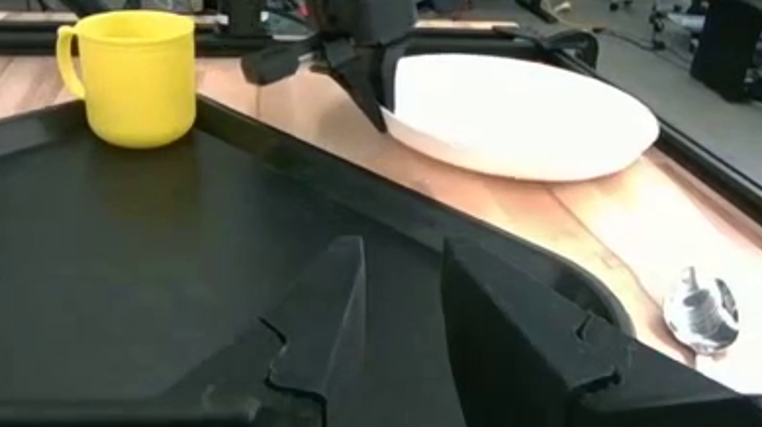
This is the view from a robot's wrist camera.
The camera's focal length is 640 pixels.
The cup located at x=134, y=89 lies to the gripper's left.
The forward distance from the fingertips along the gripper's axis to the cup located at x=134, y=89 is 14.4 in.
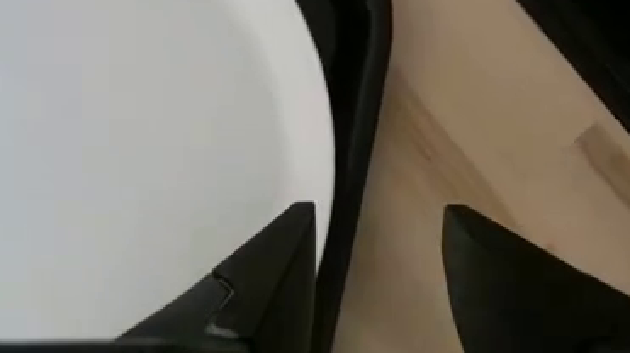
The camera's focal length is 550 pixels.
The plate located at x=60, y=128 lies to the gripper's left.
The forward distance from the fingertips along the gripper's axis to the plate located at x=60, y=128 is 5.4 in.
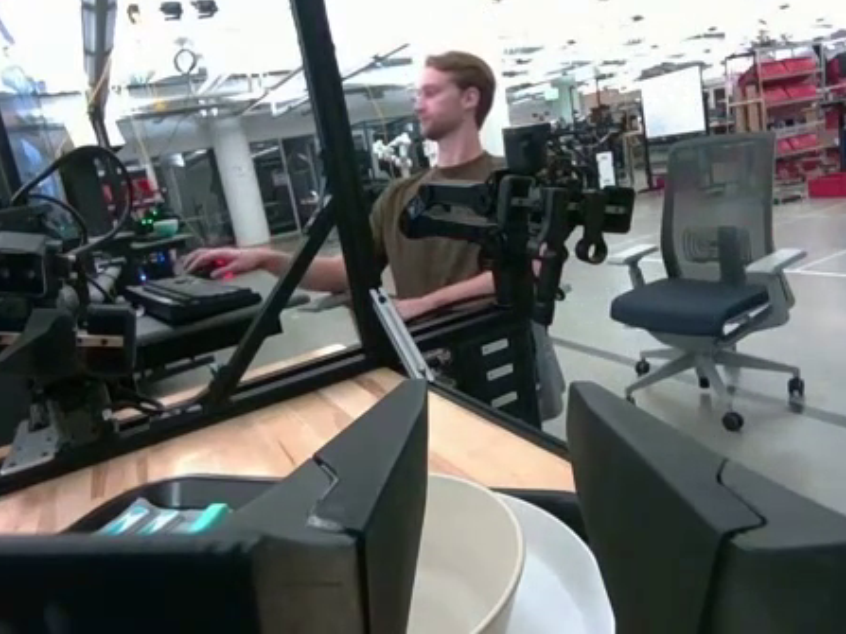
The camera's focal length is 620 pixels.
The plate located at x=561, y=606 lies to the gripper's right.
The forward distance from the fingertips along the gripper's axis to the plate located at x=561, y=606 is 6.6 in.
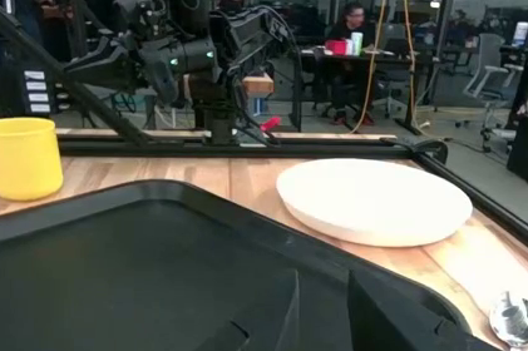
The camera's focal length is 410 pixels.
The tray located at x=82, y=286 lies to the gripper's left.
The forward distance from the fingertips along the gripper's axis to the tray located at x=82, y=286 is 9.2 in.
